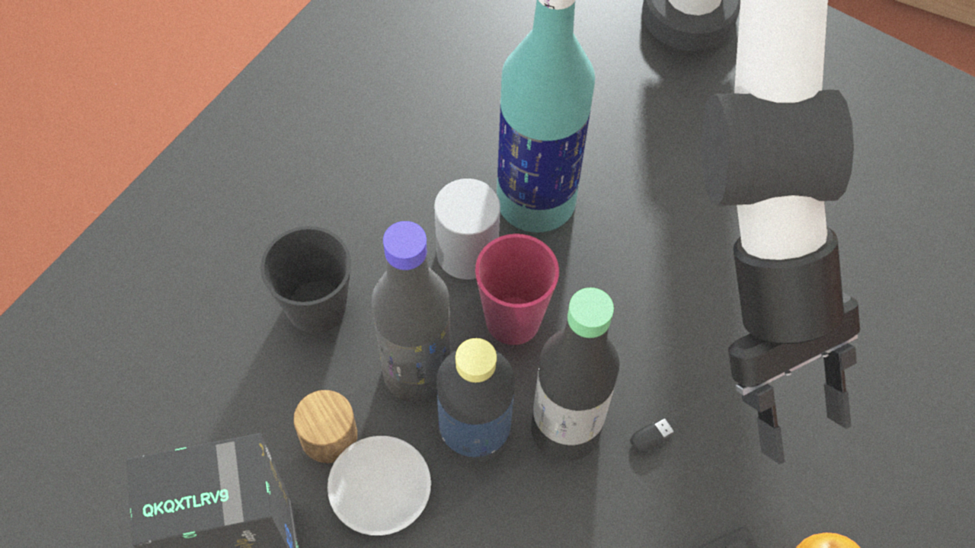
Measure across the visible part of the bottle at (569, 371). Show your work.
True span ≈ 5.8 cm
Edges: (539, 363), (614, 384)
Span in the image = √((614 − 539)² + (384 − 363)²) = 78 px
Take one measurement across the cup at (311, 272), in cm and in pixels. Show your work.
True span ≈ 8.9 cm
Edges: (283, 233), (342, 316)
Span in the image = √((342 − 283)² + (316 − 233)²) = 102 px
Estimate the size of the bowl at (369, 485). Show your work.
True span ≈ 8.3 cm
Edges: (327, 485), (429, 485)
Span in the image = 429 − 327 = 102 px
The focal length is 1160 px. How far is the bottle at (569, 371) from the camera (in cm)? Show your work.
Distance from the camera = focal length × true span / span in the image = 1160 × 5.8 / 78 = 86.3 cm
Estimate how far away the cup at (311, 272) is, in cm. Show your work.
Distance from the camera = focal length × true span / span in the image = 1160 × 8.9 / 102 = 101.2 cm
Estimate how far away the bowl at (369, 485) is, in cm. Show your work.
Distance from the camera = focal length × true span / span in the image = 1160 × 8.3 / 102 = 94.4 cm
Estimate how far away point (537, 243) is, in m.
0.974
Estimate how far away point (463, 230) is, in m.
0.991
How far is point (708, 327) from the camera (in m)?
1.044
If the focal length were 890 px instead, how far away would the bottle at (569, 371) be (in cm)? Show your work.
Distance from the camera = focal length × true span / span in the image = 890 × 5.8 / 78 = 66.2 cm
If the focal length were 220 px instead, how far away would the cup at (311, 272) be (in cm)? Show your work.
Distance from the camera = focal length × true span / span in the image = 220 × 8.9 / 102 = 19.2 cm
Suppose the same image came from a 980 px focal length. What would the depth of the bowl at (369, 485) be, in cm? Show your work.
Distance from the camera = focal length × true span / span in the image = 980 × 8.3 / 102 = 79.7 cm
